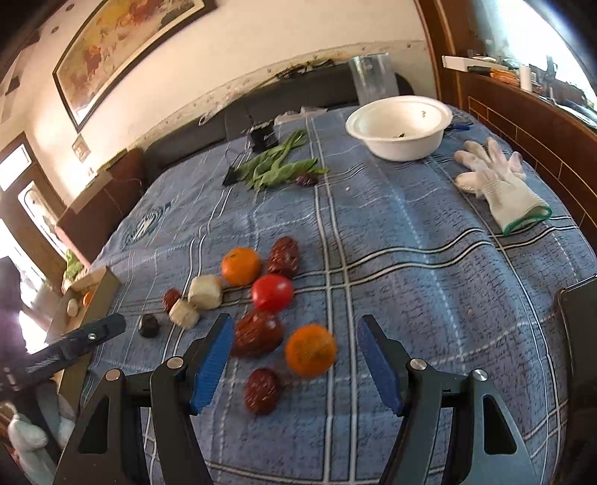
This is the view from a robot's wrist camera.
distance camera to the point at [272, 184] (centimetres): 30.1
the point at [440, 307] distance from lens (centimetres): 13.0
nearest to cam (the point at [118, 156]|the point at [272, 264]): point at [272, 264]
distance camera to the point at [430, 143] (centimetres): 21.7
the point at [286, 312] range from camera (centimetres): 17.3
